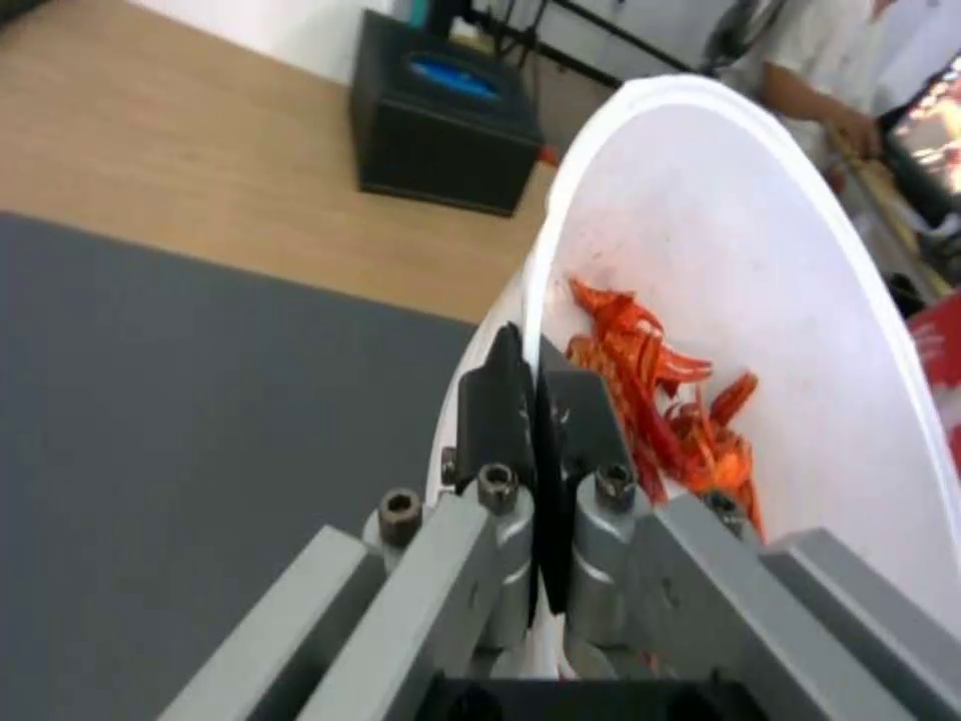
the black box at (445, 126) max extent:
8.4 inches
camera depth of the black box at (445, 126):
20.0 inches
